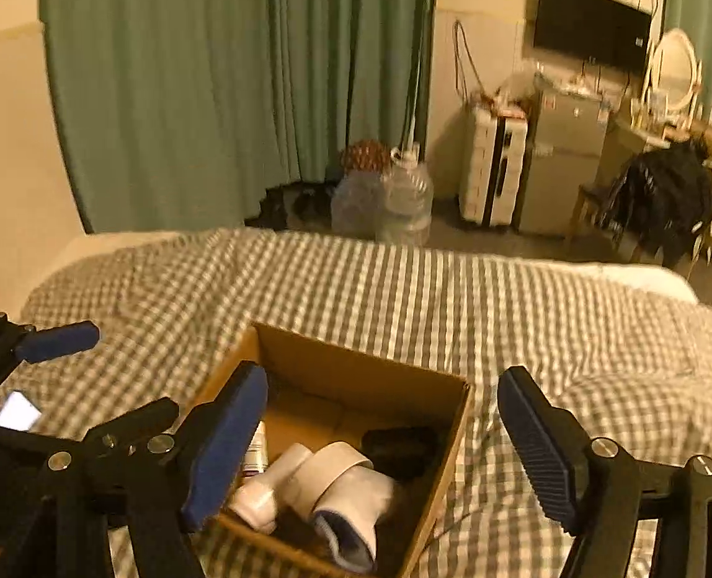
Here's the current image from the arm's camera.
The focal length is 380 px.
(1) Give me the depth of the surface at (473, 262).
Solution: It's about 56.0 cm away.
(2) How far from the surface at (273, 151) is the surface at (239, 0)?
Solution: 96.4 cm
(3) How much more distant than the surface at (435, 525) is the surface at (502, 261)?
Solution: Roughly 25.2 cm.
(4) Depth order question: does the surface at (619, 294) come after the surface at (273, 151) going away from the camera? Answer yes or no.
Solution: No
